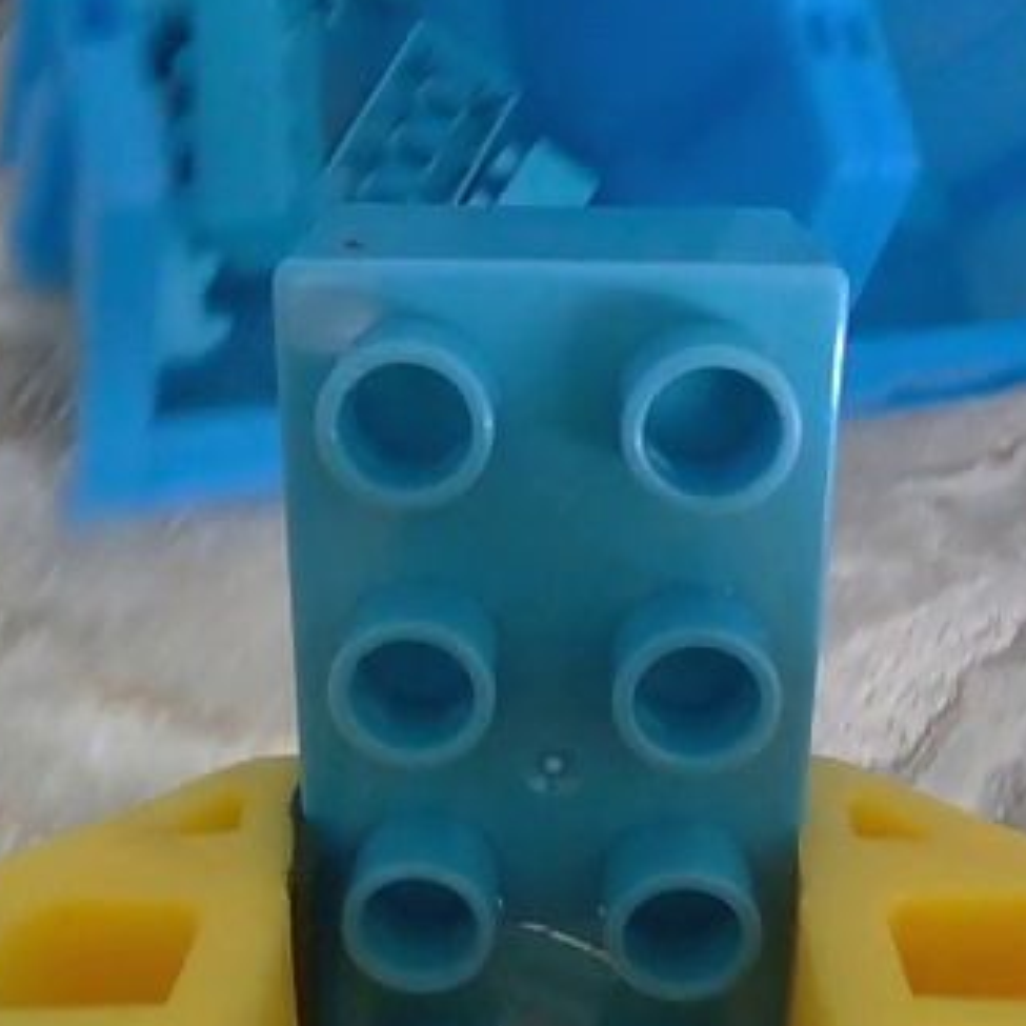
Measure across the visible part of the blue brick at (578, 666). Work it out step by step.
Real size: about 3.0 cm
Edge pixels: (298, 666), (816, 666)
Size in pixels = 816 - 298 = 518 px
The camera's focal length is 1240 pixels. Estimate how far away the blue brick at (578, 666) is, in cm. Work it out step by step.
Depth = focal length * real size / size in pixels = 1240 * 3.0 / 518 = 7.2 cm
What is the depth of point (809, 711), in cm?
7.2
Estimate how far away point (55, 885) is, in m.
0.069
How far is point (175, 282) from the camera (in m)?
0.258
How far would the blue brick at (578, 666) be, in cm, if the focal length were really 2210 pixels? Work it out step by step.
Depth = focal length * real size / size in pixels = 2210 * 3.0 / 518 = 12.8 cm
